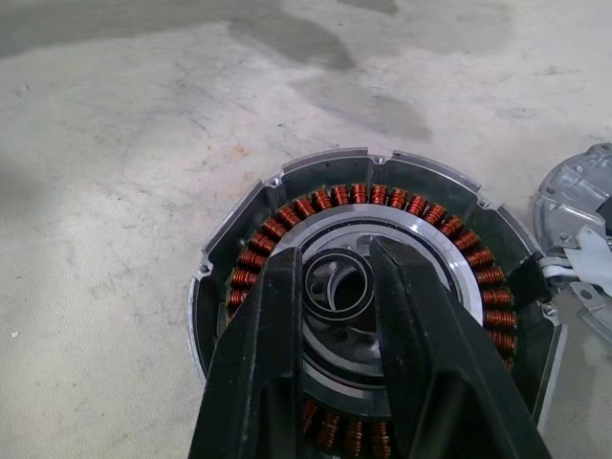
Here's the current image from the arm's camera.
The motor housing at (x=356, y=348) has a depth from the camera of nine centimetres.
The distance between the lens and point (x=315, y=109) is sixteen centimetres.
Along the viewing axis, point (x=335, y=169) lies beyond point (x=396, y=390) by five centimetres.
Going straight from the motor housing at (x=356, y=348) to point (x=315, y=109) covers ten centimetres.
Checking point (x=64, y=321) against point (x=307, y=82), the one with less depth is point (x=64, y=321).
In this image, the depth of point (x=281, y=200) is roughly twelve centimetres.
